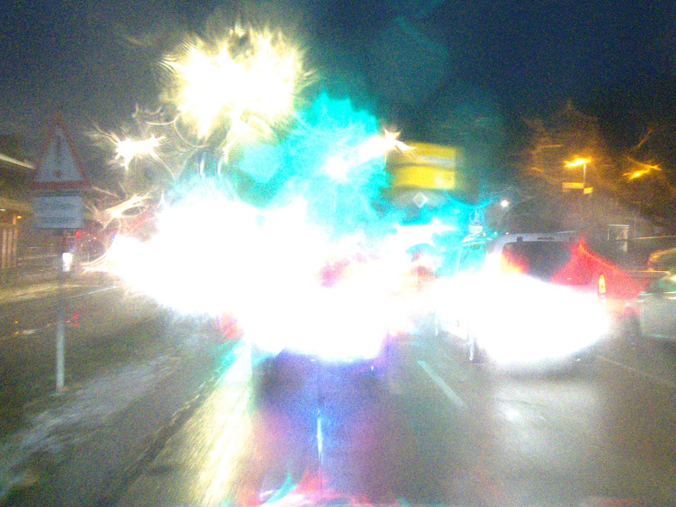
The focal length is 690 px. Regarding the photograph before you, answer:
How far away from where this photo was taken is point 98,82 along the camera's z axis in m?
6.28

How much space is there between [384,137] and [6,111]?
26904 mm

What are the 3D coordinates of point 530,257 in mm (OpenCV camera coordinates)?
(2488, 49, 8837)

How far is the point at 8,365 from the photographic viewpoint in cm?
913

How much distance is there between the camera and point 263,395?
7774 millimetres

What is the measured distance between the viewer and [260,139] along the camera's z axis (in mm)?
77118

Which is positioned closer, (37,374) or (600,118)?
(37,374)

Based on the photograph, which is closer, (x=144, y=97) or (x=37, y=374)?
(x=144, y=97)

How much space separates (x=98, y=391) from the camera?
6632 millimetres

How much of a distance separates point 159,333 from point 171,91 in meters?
6.02

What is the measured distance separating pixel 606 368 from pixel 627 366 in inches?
10.5

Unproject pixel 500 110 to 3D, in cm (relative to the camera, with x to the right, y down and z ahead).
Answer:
(762, -635, 3195)

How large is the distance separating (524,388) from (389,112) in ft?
82.0

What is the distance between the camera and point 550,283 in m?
8.85

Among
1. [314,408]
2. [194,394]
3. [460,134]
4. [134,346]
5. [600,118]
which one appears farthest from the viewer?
[460,134]

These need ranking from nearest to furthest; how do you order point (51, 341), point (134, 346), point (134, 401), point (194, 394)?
point (134, 401), point (194, 394), point (134, 346), point (51, 341)

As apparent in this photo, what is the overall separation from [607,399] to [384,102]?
25.1 metres

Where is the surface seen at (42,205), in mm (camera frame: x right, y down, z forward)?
(-2761, -425, 6498)

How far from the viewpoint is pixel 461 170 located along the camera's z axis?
2870cm

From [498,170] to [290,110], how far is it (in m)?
48.5

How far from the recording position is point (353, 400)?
7743 millimetres

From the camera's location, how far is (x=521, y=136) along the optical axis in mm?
28069

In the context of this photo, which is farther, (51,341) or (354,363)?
(51,341)
